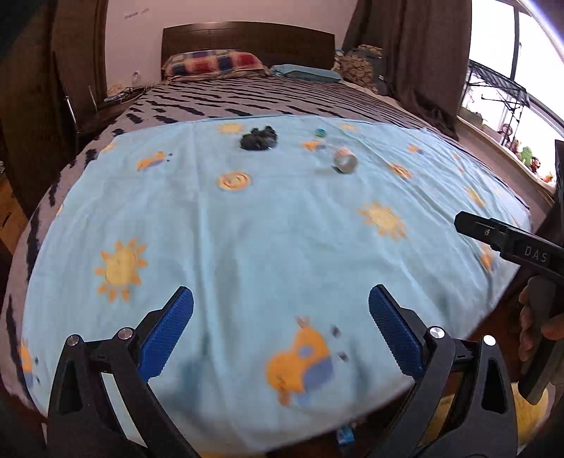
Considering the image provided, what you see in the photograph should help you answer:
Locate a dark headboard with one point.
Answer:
(246,35)

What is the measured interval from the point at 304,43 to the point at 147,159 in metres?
1.90

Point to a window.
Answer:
[511,70]

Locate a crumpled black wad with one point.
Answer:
[259,138]

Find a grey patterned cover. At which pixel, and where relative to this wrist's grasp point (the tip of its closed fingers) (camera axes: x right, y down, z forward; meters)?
[264, 94], offset (-0.072, -0.572, 0.629)

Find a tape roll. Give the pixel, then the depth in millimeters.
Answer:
[345,160], 305 millimeters

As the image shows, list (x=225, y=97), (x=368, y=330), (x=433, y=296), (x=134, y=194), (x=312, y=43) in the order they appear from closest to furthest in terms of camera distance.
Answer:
(x=368, y=330), (x=433, y=296), (x=134, y=194), (x=225, y=97), (x=312, y=43)

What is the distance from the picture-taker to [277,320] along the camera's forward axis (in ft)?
0.49

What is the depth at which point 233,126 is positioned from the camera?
431mm

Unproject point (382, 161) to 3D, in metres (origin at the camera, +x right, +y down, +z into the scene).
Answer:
(0.187, -0.125, 0.366)

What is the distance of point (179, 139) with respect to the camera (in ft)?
1.20

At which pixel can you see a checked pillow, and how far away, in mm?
(215,63), 1051 mm

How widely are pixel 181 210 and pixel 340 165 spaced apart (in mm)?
230

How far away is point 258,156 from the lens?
0.33 metres

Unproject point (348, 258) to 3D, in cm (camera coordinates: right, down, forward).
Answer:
(6.1, 2.8, 19.6)

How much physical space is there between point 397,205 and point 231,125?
0.37 m

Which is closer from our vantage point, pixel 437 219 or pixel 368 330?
pixel 368 330

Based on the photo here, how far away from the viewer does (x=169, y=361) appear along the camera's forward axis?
0.379 feet

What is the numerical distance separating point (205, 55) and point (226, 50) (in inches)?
6.68

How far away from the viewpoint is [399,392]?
114mm

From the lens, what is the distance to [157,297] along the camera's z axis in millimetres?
149

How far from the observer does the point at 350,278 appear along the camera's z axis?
0.589 ft
